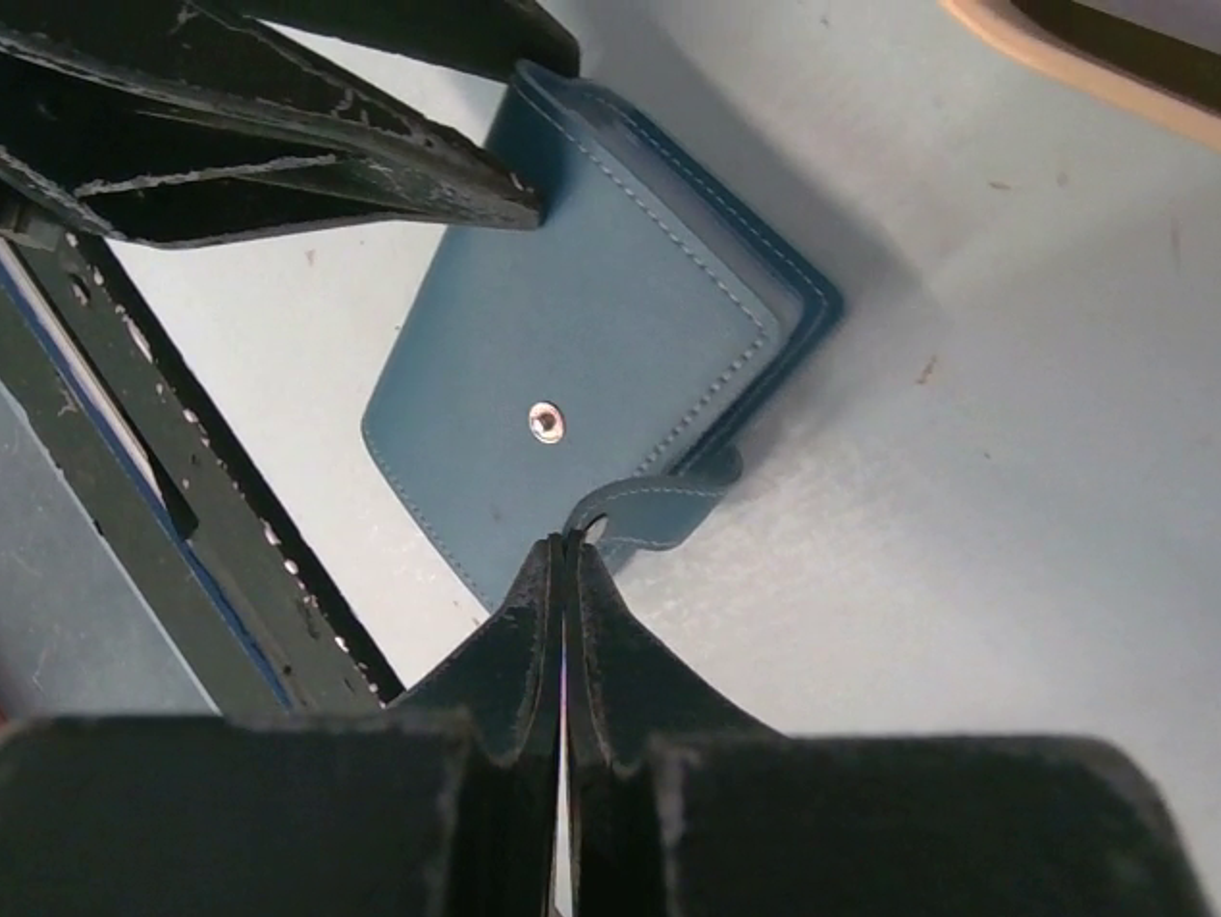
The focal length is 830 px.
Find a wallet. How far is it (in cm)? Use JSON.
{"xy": [596, 347], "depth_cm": 16.2}
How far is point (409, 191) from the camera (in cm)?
15.2
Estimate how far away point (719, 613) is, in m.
0.20
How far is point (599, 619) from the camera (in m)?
0.10
